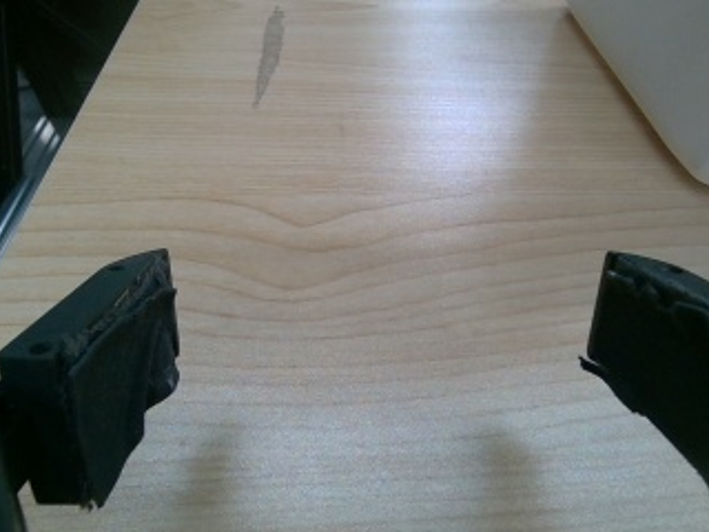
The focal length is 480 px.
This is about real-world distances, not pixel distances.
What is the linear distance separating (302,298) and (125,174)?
0.082 m

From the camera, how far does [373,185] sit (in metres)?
0.169

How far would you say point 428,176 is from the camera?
0.569 feet

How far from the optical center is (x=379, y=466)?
108mm

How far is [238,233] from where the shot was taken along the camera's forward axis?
15.1cm

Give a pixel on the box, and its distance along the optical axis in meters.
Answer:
[707,91], 0.162 meters

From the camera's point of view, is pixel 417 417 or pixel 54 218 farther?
pixel 54 218

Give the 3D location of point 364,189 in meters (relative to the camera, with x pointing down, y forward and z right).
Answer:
(-0.026, 0.167, 0.003)

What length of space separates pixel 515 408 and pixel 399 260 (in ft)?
0.174

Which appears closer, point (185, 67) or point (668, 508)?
point (668, 508)

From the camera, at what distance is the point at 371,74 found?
0.216 metres

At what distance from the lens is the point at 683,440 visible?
7.7cm

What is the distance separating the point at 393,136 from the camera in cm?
18.8

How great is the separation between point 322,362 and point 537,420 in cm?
5.4

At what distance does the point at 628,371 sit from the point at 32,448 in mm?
95

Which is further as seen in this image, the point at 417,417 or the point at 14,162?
the point at 14,162

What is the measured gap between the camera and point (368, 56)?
226 millimetres

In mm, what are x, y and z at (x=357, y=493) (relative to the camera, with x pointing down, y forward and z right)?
(50, 105, 1)
